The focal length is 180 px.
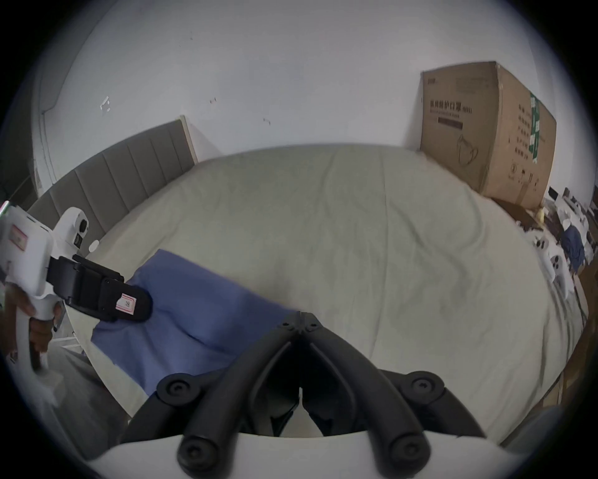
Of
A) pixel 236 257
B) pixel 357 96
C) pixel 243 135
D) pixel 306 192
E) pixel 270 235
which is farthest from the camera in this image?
pixel 243 135

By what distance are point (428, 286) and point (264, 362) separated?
0.234 meters

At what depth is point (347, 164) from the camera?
57.1 centimetres

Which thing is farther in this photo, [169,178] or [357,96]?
[169,178]

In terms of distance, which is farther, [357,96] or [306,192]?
[357,96]

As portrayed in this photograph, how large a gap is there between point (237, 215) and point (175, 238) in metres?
0.158

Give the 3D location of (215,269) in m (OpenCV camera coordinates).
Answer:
(-0.132, 0.047, 0.261)

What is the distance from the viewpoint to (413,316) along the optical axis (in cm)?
17.0

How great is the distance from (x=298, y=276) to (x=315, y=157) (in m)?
0.596

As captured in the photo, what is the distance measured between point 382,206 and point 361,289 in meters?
0.217

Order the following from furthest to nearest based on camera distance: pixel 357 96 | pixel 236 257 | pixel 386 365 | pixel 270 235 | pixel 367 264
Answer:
pixel 357 96 > pixel 270 235 > pixel 236 257 > pixel 367 264 > pixel 386 365

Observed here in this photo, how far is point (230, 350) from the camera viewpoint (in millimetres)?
150

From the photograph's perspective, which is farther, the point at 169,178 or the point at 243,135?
the point at 243,135

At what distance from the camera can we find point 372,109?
0.760 m

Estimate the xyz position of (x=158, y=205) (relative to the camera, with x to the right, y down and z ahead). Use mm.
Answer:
(-543, -134, 539)

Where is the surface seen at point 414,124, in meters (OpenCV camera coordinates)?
(0.680, -0.676, 0.747)

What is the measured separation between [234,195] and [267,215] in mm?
172

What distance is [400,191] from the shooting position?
398mm

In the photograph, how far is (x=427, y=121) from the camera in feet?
2.190

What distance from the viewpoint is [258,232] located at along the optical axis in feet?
1.058

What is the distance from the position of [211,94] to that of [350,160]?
3.258 feet

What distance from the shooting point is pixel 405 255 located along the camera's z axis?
241mm

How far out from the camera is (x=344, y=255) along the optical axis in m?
0.257
